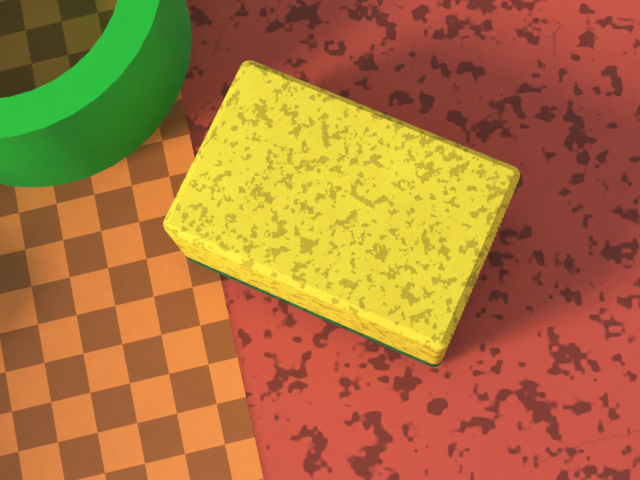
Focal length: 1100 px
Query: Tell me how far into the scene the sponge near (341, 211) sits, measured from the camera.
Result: Around 30.8 centimeters
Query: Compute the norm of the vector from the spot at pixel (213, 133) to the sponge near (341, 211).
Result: Around 4.4 centimeters
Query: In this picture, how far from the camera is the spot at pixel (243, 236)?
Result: Around 30.8 centimeters
